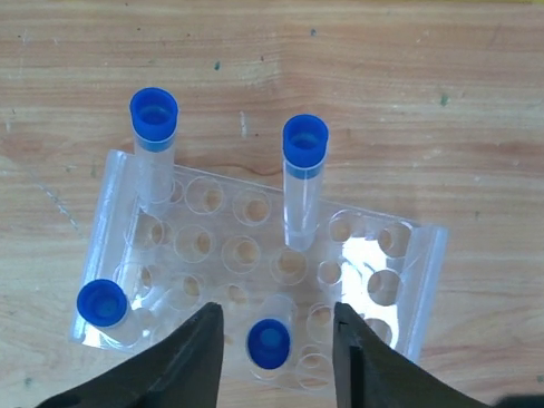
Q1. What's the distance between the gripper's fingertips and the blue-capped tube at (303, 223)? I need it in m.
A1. 0.071m.

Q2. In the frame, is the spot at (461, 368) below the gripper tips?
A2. Yes.

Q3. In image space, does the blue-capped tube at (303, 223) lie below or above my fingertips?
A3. Above.

